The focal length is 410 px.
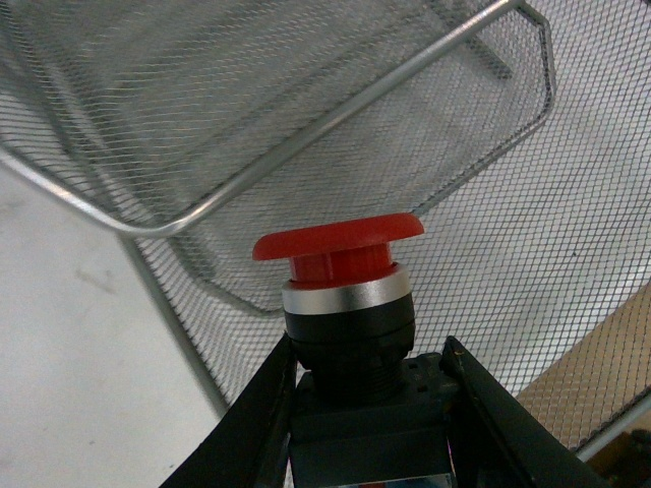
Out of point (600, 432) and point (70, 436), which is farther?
point (70, 436)

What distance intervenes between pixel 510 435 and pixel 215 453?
0.05 meters

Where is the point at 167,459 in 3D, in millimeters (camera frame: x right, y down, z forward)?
(-90, 119, 230)

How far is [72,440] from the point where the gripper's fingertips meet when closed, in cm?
23.2

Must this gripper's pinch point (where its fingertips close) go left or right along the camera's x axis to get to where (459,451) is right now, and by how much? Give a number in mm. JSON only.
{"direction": "right", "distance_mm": 19}

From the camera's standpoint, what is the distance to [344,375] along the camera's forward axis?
0.08 meters

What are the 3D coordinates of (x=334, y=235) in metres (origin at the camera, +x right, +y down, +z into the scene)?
(0.002, -0.003, 0.079)

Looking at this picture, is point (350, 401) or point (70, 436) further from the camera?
point (70, 436)

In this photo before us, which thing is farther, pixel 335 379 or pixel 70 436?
pixel 70 436

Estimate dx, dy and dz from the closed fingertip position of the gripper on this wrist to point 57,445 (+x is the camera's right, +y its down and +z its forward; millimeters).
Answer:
(-169, 96, 139)

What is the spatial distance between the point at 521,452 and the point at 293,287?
0.05 m

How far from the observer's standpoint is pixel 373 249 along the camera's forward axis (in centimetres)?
8.2

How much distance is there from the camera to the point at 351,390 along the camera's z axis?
0.261ft

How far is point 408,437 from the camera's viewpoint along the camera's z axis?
7.7 centimetres

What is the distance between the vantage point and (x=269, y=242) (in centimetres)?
8.4

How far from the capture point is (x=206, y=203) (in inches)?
5.84

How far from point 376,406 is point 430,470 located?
16 millimetres

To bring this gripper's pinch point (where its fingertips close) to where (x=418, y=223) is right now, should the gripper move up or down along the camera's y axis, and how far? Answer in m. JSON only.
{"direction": "up", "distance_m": 0.027}

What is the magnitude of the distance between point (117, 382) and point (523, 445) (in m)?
0.25

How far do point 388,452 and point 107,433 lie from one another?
0.743ft

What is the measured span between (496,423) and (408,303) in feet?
0.09

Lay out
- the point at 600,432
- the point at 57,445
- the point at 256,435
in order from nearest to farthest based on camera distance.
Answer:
the point at 256,435 → the point at 600,432 → the point at 57,445

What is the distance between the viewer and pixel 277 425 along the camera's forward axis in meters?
0.07

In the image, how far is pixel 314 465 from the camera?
0.08 metres

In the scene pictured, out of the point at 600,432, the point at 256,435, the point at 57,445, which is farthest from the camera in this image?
the point at 57,445

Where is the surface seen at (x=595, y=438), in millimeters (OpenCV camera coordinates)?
(85, 60, 127)

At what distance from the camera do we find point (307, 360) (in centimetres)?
8.3
